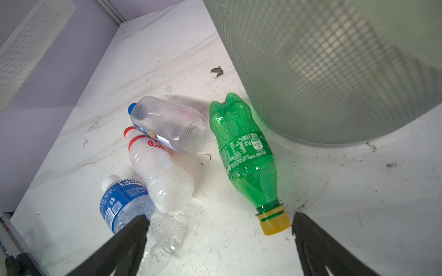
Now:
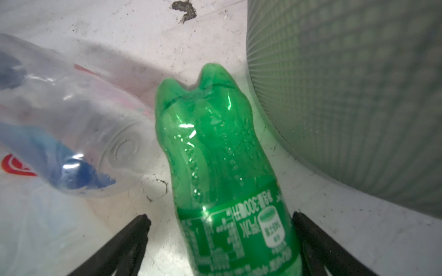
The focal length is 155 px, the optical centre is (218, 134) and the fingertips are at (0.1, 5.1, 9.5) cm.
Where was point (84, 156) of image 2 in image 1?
[180, 133]
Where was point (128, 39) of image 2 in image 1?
[190, 90]
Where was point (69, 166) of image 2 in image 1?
[175, 138]
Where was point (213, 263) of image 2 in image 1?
[235, 157]
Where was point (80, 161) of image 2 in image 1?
[179, 136]
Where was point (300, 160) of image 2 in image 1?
[280, 134]
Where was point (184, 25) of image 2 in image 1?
[217, 78]
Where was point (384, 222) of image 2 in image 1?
[332, 161]
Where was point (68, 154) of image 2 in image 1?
[174, 133]
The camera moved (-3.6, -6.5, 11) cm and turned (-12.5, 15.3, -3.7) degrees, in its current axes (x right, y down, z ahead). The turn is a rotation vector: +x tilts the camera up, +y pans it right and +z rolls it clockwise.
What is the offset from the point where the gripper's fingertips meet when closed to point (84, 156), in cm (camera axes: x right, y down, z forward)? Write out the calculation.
Same point in image 1: (180, 133)
Lens distortion: small
Without the rotation = (180, 133) rotated by (12.5, -15.3, 3.7) degrees = (131, 92)
Parallax in y = 92 - 156 = -64 px
Pixels from centre = 92 - 134 = -42 px
Depth = (focal length × move down - pixels from centre × move ahead) / parallax = (155 × (-6.5) - (-42) × 11) / (-64) = (-1007.5 - (-462)) / (-64) = -545.5 / (-64) = 8.5 cm
Right of the camera = (x - centre x) × depth / focal length = (84 - 218) × 8.5 / 155 = -7.3 cm
Down from the camera = (y - centre y) × depth / focal length = (156 - 134) × 8.5 / 155 = 1.2 cm
Offset = (right, down, depth) - fingertips = (-7.3, 1.2, 8.5) - (0.1, 5.1, 9.5) = (-7.4, -3.9, -1.0) cm
Between the fingers? no
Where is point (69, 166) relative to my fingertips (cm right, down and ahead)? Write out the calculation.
Same point in image 1: (175, 138)
Lens distortion: small
Without the rotation = (175, 138) rotated by (12.5, -15.3, 3.7) degrees = (125, 97)
Parallax in y = 97 - 166 = -69 px
Pixels from centre = 97 - 134 = -37 px
Depth = (focal length × move down - pixels from centre × move ahead) / parallax = (155 × (-6.5) - (-37) × 11) / (-69) = (-1007.5 - (-407)) / (-69) = -600.5 / (-69) = 8.7 cm
Right of the camera = (x - centre x) × depth / focal length = (69 - 218) × 8.7 / 155 = -8.4 cm
Down from the camera = (y - centre y) × depth / focal length = (166 - 134) × 8.7 / 155 = 1.8 cm
Offset = (right, down, depth) - fingertips = (-8.4, 1.8, 8.7) - (0.1, 5.1, 9.5) = (-8.5, -3.3, -0.8) cm
Between the fingers? no
